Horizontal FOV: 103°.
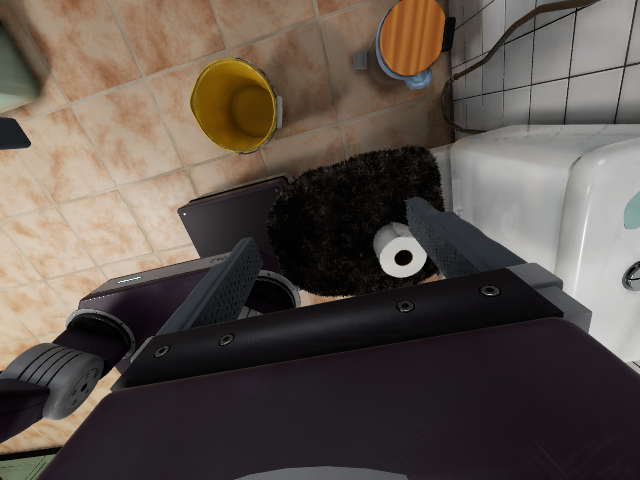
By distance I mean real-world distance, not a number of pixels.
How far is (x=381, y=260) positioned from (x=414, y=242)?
8.5 centimetres

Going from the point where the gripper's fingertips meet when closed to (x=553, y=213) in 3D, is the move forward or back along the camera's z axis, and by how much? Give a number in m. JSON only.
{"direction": "forward", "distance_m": 0.174}

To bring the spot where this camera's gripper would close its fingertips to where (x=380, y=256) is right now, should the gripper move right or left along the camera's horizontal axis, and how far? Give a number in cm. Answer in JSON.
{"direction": "right", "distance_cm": 13.5}

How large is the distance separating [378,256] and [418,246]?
9.4cm

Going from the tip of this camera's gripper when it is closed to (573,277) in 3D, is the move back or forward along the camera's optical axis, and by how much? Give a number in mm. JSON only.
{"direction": "forward", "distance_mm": 165}

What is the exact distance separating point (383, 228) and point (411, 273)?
13.1 centimetres

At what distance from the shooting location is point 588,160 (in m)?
0.302

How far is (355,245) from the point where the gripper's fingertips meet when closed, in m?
0.505

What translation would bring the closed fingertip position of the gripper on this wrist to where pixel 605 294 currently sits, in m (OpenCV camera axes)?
(0.391, 0.081, 0.170)

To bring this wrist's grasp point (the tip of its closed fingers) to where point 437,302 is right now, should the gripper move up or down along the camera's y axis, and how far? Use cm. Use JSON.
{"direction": "down", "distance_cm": 2.0}

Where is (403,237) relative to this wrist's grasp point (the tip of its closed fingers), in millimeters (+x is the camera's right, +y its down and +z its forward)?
(182, -1, 392)

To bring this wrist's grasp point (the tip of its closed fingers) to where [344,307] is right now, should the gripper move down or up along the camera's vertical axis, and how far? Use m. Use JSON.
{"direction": "down", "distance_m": 0.024}

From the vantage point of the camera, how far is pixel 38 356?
43.4 centimetres

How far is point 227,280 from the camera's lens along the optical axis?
0.139 m

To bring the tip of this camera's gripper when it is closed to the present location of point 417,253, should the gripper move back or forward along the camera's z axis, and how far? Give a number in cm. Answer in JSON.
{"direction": "forward", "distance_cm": 40.7}

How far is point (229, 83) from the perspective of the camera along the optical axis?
2.827 feet

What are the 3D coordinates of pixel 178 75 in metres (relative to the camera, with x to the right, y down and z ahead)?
(-0.519, -0.603, 0.934)

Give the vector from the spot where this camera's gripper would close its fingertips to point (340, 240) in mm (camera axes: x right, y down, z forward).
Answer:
(48, 6, 500)

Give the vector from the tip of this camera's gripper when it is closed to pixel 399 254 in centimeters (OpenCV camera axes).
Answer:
(19.7, 4.2, 47.0)

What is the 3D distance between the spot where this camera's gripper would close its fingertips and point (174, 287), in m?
0.433
